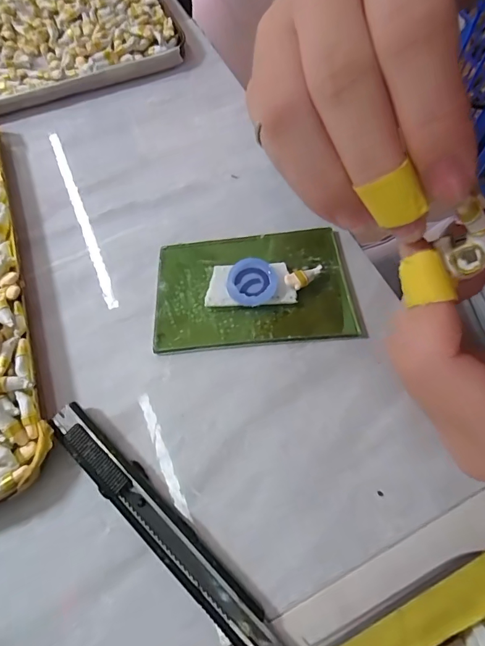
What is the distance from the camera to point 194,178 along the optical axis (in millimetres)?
255

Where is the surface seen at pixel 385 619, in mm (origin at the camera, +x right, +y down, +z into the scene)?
(49, 101, 144)

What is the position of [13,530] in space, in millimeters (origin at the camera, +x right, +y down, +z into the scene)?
(-95, 86, 176)

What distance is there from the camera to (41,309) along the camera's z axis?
0.219 metres

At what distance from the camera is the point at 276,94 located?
0.345 ft

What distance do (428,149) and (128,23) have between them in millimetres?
303

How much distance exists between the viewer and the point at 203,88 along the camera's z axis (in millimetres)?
290

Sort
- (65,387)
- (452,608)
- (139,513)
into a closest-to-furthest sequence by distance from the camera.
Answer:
(452,608), (139,513), (65,387)

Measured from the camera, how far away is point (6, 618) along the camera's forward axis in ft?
0.537

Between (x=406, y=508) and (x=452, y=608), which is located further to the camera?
(x=406, y=508)

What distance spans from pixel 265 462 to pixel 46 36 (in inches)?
13.87

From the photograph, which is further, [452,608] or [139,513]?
[139,513]

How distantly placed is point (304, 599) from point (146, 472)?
0.081 m

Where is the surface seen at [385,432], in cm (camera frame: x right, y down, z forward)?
(6.7, 5.0, 18.9)

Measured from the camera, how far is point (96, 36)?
0.949 ft

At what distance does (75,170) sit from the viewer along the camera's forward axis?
0.842 feet

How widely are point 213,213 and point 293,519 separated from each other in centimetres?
16.9

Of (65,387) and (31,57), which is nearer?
(65,387)

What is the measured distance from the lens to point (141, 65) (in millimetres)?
286

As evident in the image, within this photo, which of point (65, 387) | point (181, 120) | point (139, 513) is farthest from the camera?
point (181, 120)

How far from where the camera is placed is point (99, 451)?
0.178 m

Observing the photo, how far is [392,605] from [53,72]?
36.2 cm
